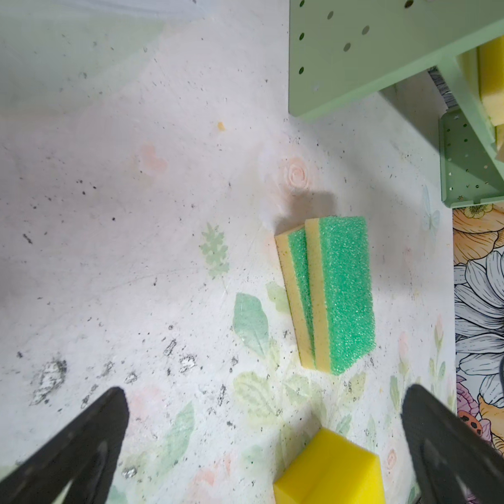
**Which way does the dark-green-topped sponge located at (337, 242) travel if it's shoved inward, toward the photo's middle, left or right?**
left

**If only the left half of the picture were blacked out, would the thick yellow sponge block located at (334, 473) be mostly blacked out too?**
no

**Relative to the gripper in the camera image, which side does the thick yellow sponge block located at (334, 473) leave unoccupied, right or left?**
left

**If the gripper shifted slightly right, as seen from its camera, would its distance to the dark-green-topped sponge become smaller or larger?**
smaller

